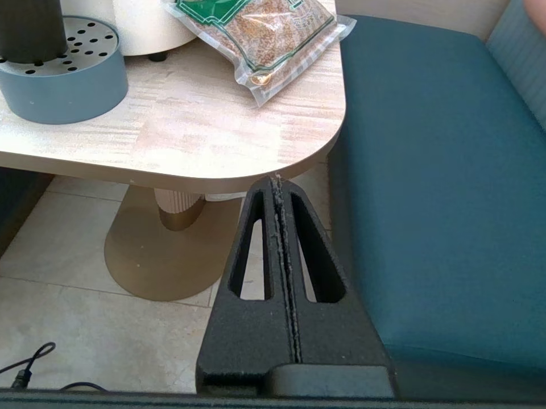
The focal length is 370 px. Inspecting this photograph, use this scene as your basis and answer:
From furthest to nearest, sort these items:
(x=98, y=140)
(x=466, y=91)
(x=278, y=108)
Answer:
(x=466, y=91), (x=278, y=108), (x=98, y=140)

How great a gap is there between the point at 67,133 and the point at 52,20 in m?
0.096

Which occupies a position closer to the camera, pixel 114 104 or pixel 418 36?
pixel 114 104

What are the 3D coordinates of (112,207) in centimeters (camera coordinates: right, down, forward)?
(-54.0, 0.9, 118.1)

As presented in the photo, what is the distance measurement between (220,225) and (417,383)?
2.529 feet

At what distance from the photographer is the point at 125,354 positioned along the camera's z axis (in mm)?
902

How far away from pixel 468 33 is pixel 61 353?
5.551ft

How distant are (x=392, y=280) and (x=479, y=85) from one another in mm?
741

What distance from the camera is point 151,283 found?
3.518 feet

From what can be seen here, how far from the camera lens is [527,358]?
0.573 meters

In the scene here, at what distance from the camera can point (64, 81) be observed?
301 millimetres

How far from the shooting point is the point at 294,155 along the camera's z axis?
33.9 centimetres

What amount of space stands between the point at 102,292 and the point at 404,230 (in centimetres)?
81.2

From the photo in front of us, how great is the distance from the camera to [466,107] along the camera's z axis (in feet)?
3.264

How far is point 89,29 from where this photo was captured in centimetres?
35.3

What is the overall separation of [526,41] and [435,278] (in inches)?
38.45

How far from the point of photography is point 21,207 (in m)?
1.035

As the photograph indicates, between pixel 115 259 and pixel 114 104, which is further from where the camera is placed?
pixel 115 259

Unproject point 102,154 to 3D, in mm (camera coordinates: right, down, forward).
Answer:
(-151, -44, 310)

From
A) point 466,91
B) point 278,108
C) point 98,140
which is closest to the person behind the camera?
point 98,140

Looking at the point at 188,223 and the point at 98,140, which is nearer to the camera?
the point at 98,140

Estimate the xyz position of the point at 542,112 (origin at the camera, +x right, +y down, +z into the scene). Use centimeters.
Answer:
(75.5, -25.9, 109.4)

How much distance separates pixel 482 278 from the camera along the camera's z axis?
0.649 m
